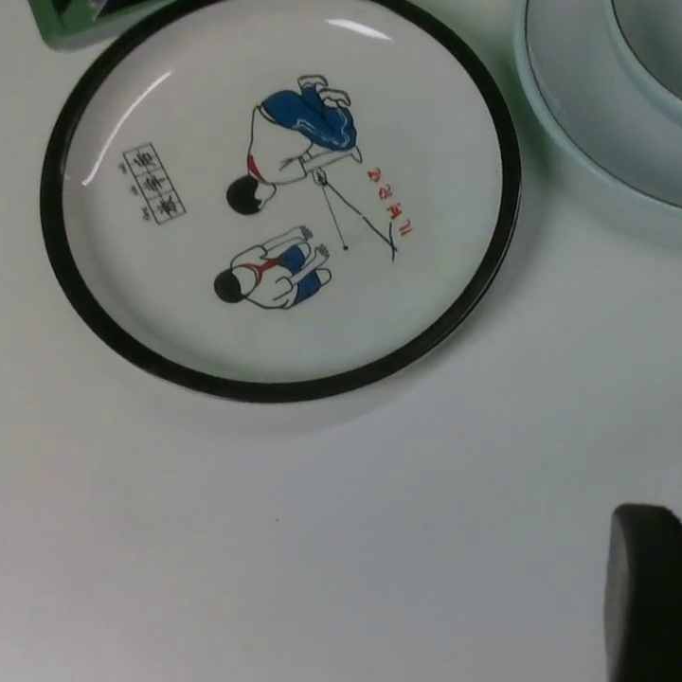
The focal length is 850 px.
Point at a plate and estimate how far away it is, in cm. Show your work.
Position in the image: (280, 186)
Endpoints: (41, 201), (517, 201)
Size in the image = 517 - 41 = 476 px
Actual size ≈ 18.8 cm
Depth = focal length * actual size / size in the image = 850 * 18.8 / 476 = 33.6 cm
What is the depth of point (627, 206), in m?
0.366
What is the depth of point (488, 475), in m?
0.332
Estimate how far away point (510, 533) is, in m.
0.325
